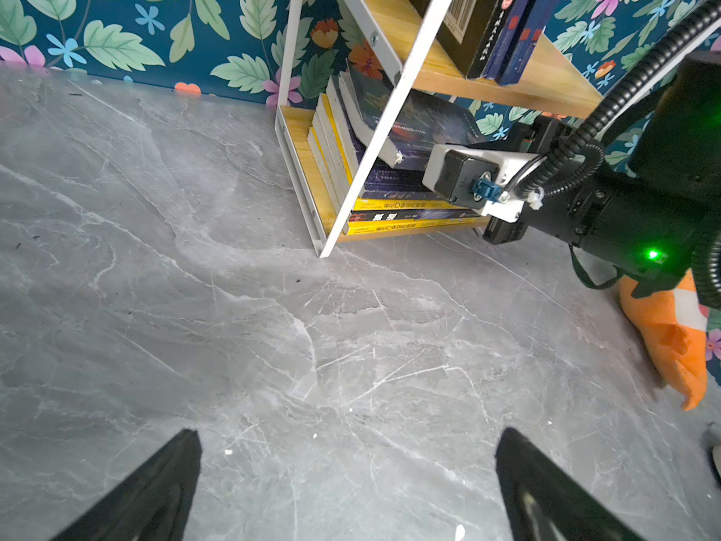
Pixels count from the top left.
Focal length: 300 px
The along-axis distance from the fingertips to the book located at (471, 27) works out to 6.8 inches.
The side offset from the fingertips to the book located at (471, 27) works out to 3.1 inches right.
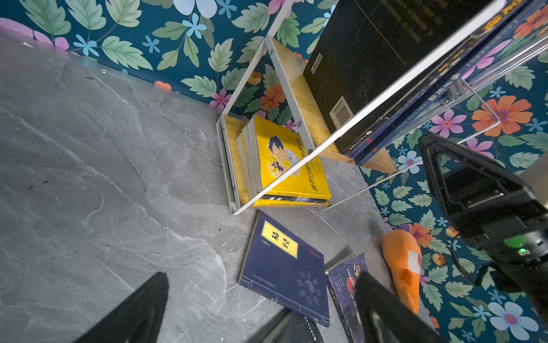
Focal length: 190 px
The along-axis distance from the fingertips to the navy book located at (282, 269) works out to 7.2 inches.
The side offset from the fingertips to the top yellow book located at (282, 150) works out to 1.8 inches right.
